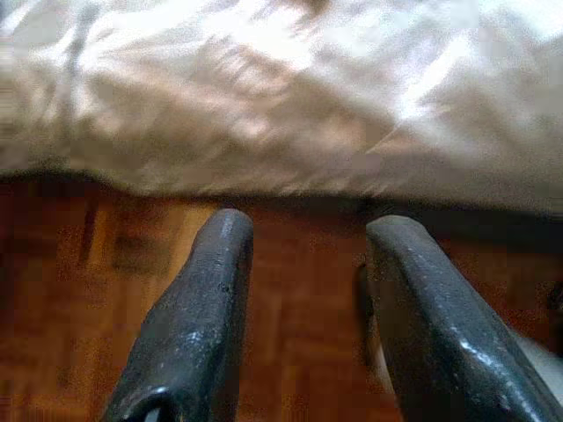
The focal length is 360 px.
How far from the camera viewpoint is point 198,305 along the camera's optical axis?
0.061 m

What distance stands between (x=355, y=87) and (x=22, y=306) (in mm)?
1015

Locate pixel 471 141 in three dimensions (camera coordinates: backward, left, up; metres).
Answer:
(-0.248, -0.128, 0.049)

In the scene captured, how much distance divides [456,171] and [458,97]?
0.052 m

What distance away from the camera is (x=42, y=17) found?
29.3 centimetres

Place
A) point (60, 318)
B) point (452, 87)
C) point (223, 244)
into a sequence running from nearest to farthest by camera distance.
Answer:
point (223, 244)
point (452, 87)
point (60, 318)

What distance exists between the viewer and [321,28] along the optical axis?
257mm

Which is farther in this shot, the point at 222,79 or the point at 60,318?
the point at 60,318

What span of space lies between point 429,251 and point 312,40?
0.739 feet

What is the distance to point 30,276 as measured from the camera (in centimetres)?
89.2

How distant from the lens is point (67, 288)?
0.884m

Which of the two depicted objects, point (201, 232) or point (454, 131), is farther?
point (454, 131)

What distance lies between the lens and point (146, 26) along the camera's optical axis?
27.8 cm

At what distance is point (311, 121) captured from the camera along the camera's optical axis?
258 millimetres

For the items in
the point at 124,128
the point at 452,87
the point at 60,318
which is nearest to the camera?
the point at 452,87

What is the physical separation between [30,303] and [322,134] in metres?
0.970

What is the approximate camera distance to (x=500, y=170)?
25.3 centimetres

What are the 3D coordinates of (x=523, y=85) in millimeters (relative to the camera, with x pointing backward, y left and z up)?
(-234, -156, 83)

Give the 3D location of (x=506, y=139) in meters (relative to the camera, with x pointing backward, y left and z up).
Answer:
(-0.243, -0.150, 0.050)

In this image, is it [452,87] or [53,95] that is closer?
[452,87]

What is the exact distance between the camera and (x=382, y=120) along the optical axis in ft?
0.829

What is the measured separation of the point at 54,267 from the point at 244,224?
3.241 feet

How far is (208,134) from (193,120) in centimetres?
1.7
